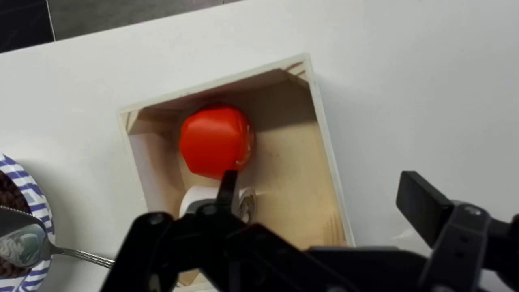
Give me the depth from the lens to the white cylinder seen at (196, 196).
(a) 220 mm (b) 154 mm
a
